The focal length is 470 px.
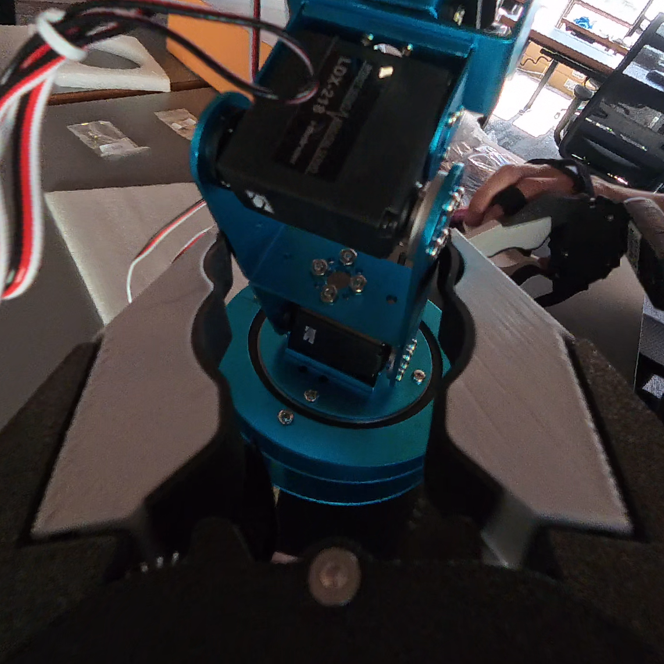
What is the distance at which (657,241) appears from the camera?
1.050 ft

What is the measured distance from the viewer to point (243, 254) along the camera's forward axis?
133 mm

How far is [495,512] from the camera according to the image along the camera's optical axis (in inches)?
2.76

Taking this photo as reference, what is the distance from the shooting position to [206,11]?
93 mm

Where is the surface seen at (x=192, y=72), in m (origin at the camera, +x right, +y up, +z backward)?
(-0.181, 0.345, -0.573)

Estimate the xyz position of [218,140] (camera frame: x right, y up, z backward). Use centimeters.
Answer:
(-2.5, 4.4, -10.0)

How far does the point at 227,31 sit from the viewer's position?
0.508m

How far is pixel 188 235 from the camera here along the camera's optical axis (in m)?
0.362

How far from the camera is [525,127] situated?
357.3 centimetres

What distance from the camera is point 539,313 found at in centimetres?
9.7

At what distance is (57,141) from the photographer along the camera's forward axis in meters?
0.391

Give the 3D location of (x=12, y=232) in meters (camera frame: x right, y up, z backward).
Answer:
(-0.066, 0.022, -0.096)
